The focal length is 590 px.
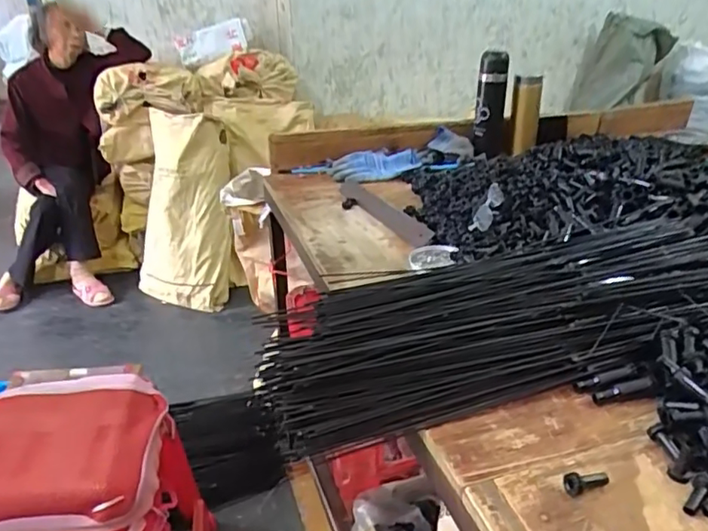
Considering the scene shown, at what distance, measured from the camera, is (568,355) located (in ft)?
2.00

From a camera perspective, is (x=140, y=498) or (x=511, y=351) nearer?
(x=511, y=351)

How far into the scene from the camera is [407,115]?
274.2 cm

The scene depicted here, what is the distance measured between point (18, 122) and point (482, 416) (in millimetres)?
2256

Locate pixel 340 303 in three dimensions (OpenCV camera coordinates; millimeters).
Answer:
(-15, 43, 667)

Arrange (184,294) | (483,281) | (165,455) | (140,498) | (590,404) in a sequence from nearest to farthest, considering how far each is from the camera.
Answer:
1. (590,404)
2. (483,281)
3. (140,498)
4. (165,455)
5. (184,294)

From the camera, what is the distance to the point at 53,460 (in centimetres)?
88.6

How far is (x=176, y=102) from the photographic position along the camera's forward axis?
2.10m

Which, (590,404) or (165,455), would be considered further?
(165,455)

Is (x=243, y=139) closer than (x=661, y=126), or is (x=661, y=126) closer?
(x=661, y=126)

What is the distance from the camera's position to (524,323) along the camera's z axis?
63.5 cm

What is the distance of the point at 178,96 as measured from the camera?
210.9 centimetres

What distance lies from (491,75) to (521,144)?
205 millimetres

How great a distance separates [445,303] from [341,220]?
0.39 metres

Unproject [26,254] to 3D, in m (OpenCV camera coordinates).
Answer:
(-1.215, -0.041, 2.172)

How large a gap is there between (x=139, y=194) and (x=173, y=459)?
54.42 inches

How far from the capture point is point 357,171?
1.19m

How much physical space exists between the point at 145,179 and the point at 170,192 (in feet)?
1.05

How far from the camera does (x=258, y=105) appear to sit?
227.2 cm

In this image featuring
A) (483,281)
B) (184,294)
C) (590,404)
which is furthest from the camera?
(184,294)

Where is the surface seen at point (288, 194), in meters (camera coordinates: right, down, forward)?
(-0.134, -0.146, 1.199)

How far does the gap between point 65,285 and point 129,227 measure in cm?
32.5

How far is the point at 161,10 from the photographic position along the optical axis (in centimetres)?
248.2
